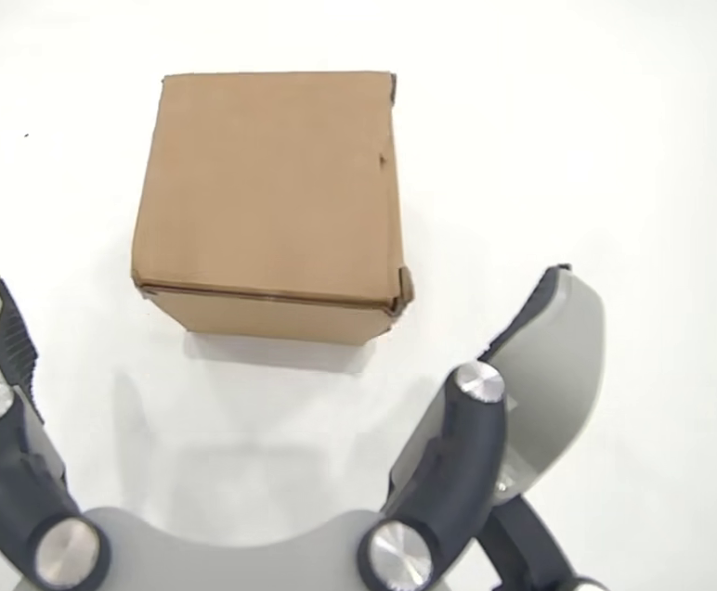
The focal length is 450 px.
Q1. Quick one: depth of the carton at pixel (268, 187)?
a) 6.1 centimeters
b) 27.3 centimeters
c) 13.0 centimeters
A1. c

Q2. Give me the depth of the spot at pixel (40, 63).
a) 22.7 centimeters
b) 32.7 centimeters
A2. a

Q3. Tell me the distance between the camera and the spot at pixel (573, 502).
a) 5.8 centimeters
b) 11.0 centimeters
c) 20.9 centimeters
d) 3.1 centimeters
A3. c

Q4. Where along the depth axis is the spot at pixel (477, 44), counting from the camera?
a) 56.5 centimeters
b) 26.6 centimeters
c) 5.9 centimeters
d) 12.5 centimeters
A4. b

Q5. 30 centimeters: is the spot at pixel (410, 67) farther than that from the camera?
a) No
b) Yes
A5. a

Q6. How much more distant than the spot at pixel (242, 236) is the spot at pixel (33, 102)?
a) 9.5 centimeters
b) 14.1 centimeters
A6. a

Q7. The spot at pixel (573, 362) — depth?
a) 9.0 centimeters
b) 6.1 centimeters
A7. a

